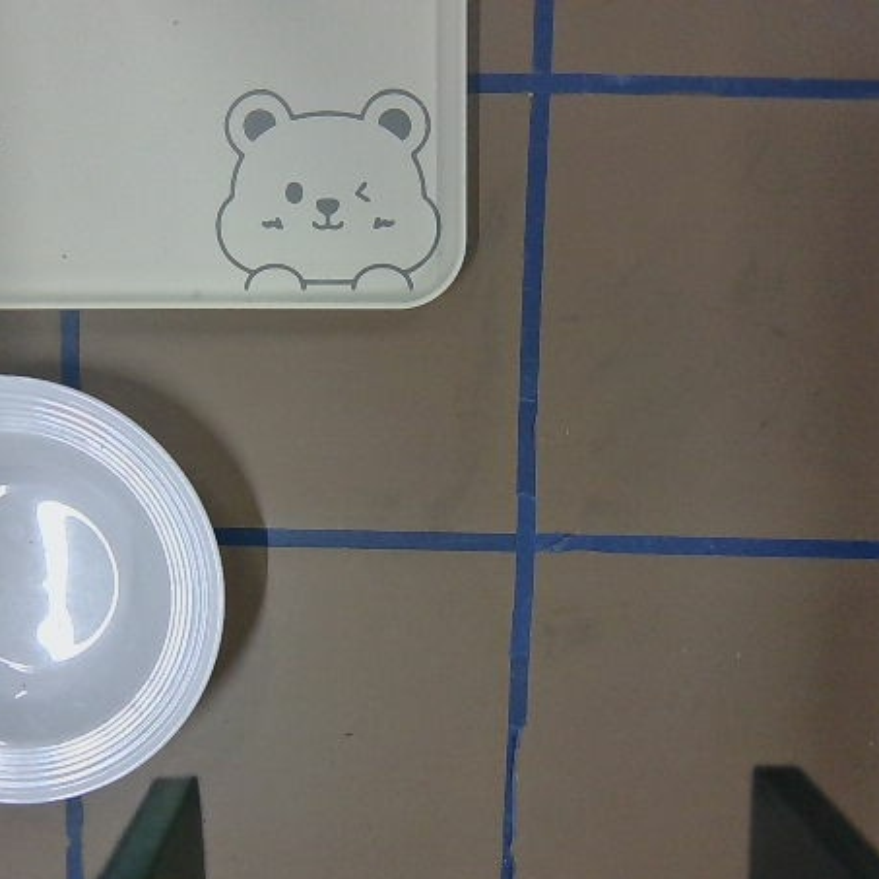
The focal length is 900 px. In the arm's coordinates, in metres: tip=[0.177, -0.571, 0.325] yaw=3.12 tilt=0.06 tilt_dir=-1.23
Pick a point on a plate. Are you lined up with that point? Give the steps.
Plate: at (2, 588)
Going straight down, the gripper lands at: (442, 550)
Error right in the image ≈ -0.239 m
Error up in the image ≈ -0.015 m
Image right, in the arm's axes = (cos(yaw), sin(yaw)) = (cos(3.12), sin(3.12)) = (-1.000, 0.022)
Image up, in the arm's axes = (-sin(yaw), cos(yaw)) = (-0.022, -1.000)
Move = error right × image right + error up × image up = -0.239 × (-1.000, 0.022) + (-0.015) × (-0.022, -1.000) = (0.239, 0.010) m
New position = tip + move = (0.177, -0.571) + (0.239, 0.010) = (0.416, -0.561) m
Distance to move = √(0.239² + 0.010²) = 0.239 m
Lined up (within 0.02 m)? 0.239 ≥ 0.02, so no
